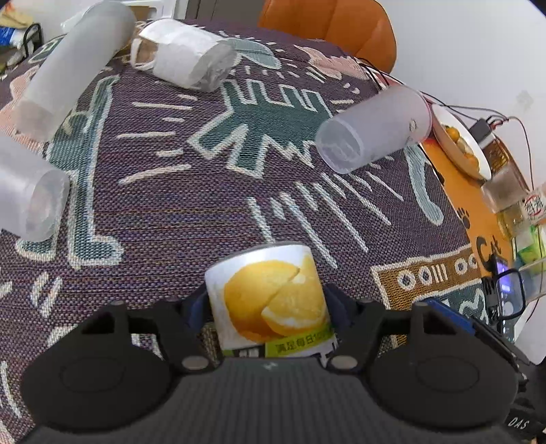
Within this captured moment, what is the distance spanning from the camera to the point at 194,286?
0.156 meters

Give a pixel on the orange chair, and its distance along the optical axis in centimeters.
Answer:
(327,27), 57.2 centimeters

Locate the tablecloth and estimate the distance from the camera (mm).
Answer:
[163, 212], 171 mm

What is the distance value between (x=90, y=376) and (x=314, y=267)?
0.338ft

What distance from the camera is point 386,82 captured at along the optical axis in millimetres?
408

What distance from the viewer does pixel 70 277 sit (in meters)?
0.127

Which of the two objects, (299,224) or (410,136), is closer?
(299,224)

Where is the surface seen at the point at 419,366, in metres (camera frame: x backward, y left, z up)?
(-0.050, -0.039, -0.036)

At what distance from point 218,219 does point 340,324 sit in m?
0.115

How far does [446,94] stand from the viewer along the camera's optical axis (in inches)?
26.72

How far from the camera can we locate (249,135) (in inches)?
8.89

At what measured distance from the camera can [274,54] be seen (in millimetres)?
317

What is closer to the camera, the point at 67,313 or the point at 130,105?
the point at 67,313

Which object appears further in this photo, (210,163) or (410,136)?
(410,136)

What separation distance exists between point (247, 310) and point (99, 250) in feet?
0.376

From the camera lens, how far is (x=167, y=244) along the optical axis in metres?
0.162

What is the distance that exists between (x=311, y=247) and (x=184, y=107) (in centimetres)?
17.8

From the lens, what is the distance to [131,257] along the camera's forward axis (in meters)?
0.149

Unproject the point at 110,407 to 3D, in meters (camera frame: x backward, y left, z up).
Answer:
(-0.036, 0.035, -0.039)
